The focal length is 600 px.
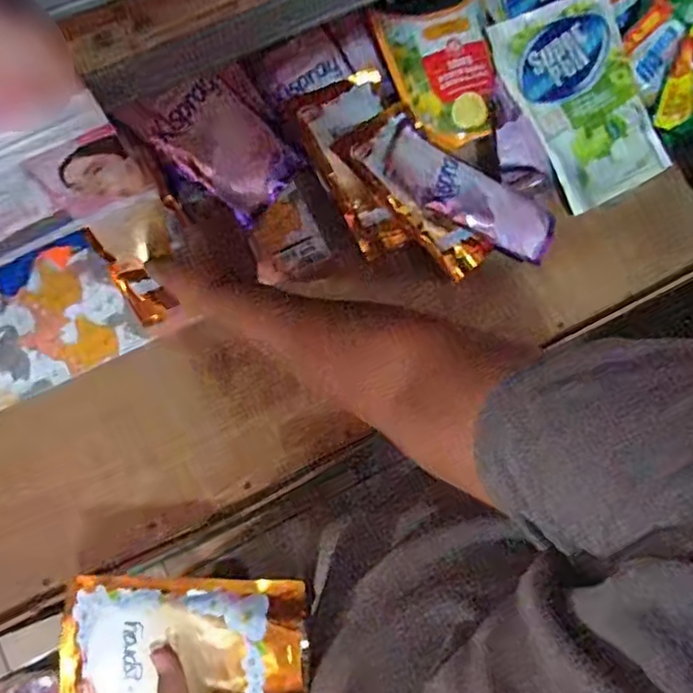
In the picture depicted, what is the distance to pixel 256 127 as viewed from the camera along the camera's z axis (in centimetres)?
65.9

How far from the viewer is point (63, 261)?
69.3 centimetres

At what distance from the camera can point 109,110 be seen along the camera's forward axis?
2.041ft

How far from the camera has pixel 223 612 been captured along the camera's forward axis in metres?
0.454

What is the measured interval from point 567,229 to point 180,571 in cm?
56.9

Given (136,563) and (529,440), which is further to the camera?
(136,563)

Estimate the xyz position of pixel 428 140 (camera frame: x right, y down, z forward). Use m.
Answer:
(0.093, -0.231, 0.680)

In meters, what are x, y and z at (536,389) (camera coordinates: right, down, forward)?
(0.091, 0.021, 0.283)

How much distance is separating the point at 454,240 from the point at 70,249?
43.2 centimetres

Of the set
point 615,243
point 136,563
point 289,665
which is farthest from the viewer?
point 615,243

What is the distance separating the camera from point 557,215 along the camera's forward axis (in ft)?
2.243

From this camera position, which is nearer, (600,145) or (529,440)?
(529,440)

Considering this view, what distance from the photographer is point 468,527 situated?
0.405 m

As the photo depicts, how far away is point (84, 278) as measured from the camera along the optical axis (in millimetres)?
694

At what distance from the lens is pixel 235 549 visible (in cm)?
64.3

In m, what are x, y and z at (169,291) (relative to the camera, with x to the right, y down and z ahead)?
(-0.195, -0.060, 0.673)

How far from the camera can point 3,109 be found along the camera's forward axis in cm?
25.3

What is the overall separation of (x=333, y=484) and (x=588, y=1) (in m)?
0.605

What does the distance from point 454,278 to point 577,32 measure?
0.314 meters

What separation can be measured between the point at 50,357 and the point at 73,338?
0.102ft

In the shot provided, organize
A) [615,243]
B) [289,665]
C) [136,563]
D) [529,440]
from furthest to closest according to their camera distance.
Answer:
1. [615,243]
2. [136,563]
3. [289,665]
4. [529,440]

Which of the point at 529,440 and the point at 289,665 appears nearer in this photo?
the point at 529,440

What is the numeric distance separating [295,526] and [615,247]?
48.2cm
